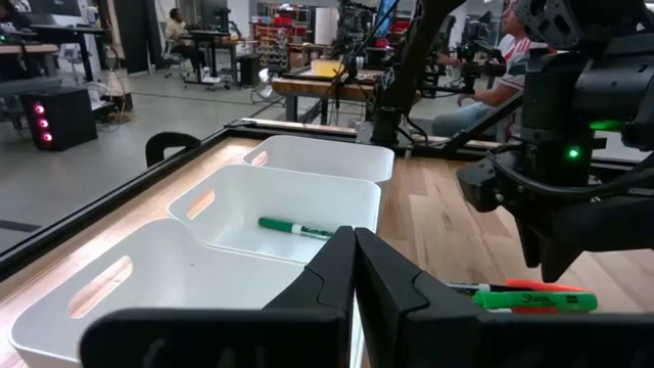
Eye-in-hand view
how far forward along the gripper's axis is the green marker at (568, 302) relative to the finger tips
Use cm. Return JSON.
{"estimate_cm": 15.0}
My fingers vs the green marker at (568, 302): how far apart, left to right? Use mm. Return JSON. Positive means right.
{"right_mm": 209}
